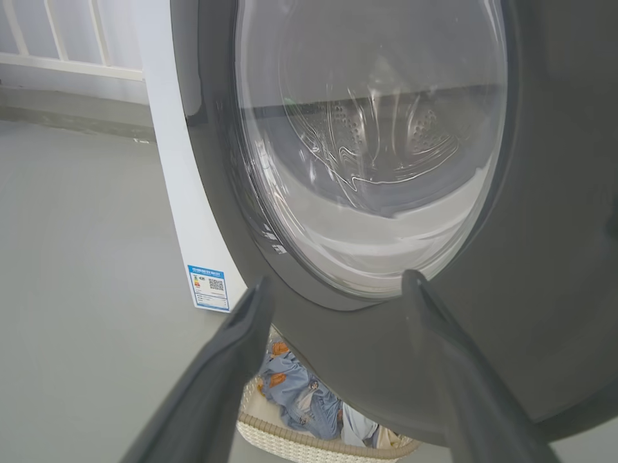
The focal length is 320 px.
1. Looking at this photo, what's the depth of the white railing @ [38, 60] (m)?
1.282 meters
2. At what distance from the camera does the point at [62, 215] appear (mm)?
887 millimeters
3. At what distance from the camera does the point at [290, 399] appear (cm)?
48.1 centimeters
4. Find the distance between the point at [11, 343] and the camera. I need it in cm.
58.9 centimeters
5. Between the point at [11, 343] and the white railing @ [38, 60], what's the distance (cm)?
123.2 centimeters
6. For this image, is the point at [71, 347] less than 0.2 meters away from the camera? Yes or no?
no
